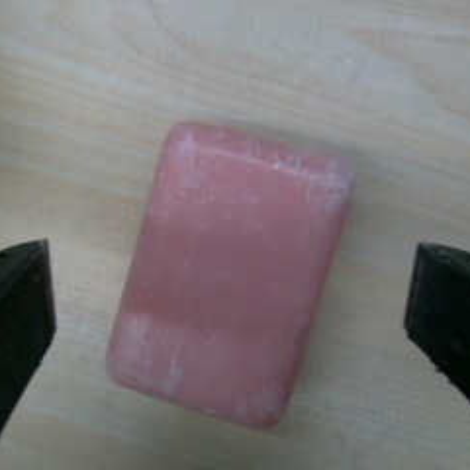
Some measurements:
Input: How wide does the pink soap bar at x=251, y=196 measure?
A: 49 millimetres
B: 29 millimetres
C: 18 millimetres
D: 82 millimetres
Output: A: 49 millimetres
Input: Along the viewing direction, how far away is the pink soap bar at x=251, y=196?
A: 110 millimetres
B: 741 millimetres
C: 393 millimetres
D: 208 millimetres
Output: A: 110 millimetres
Input: Need to know how long the pink soap bar at x=251, y=196 is before moving on.
A: 21 millimetres
B: 39 millimetres
C: 11 millimetres
D: 73 millimetres
Output: D: 73 millimetres
